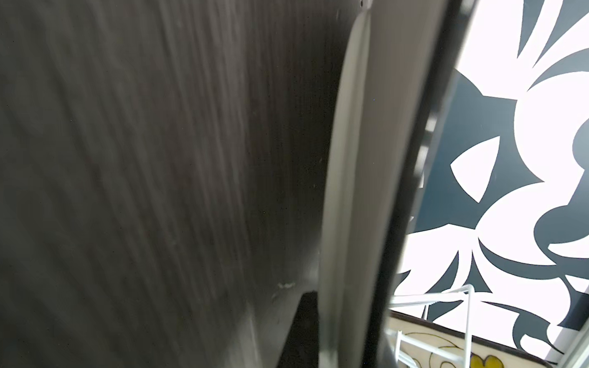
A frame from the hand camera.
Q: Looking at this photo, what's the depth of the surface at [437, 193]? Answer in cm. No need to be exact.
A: Approximately 47 cm.
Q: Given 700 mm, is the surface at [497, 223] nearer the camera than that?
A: yes
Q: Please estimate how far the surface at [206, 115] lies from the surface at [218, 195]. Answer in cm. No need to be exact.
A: My estimate is 2 cm.
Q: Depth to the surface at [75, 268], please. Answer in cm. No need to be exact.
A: Estimated at 5 cm.
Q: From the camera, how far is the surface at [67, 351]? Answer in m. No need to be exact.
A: 0.05 m.
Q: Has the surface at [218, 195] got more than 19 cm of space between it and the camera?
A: no
